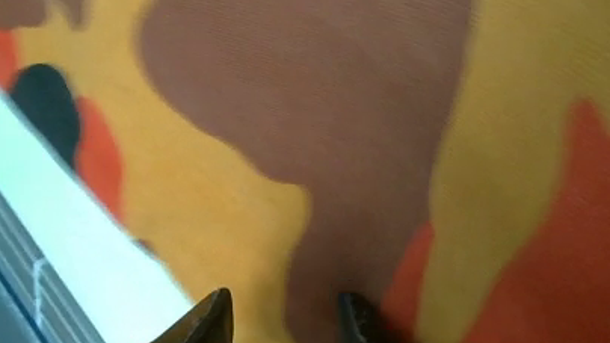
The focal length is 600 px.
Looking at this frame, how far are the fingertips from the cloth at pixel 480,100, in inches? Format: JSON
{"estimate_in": 2.8}

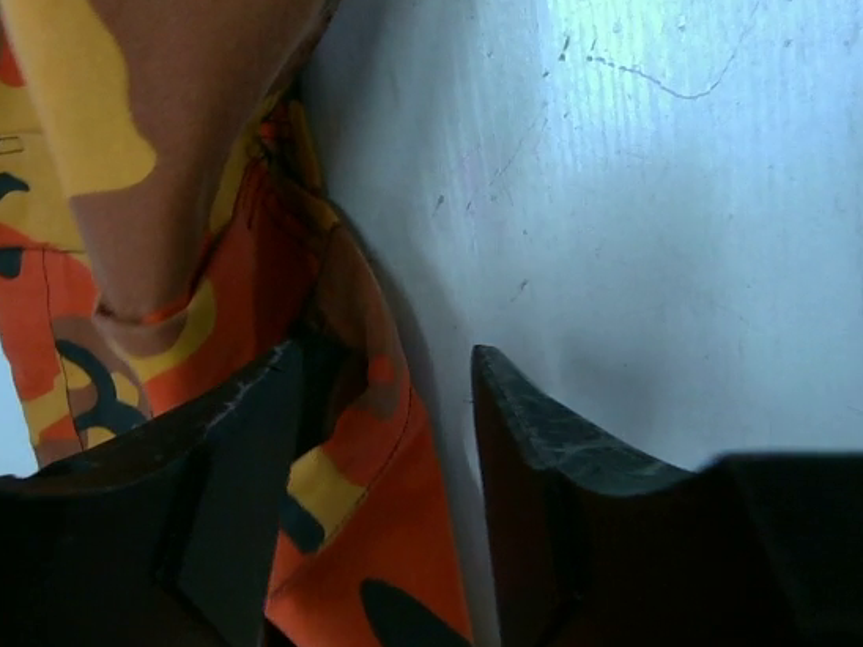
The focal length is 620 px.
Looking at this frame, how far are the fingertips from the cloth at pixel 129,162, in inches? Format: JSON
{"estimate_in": 3.1}

